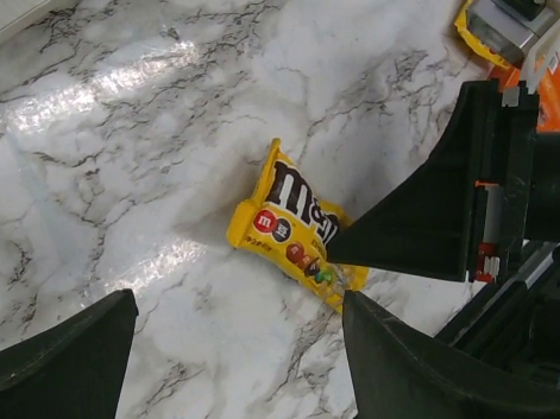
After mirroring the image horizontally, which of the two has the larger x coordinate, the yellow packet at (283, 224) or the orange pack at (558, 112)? the yellow packet
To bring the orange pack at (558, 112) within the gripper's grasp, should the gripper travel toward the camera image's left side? no
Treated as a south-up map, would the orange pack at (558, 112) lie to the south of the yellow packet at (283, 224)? yes
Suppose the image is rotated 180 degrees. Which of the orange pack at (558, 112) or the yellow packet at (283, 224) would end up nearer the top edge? the yellow packet
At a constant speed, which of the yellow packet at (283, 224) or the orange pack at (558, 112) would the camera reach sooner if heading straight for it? the yellow packet
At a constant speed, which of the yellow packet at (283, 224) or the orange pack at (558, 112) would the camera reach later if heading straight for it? the orange pack
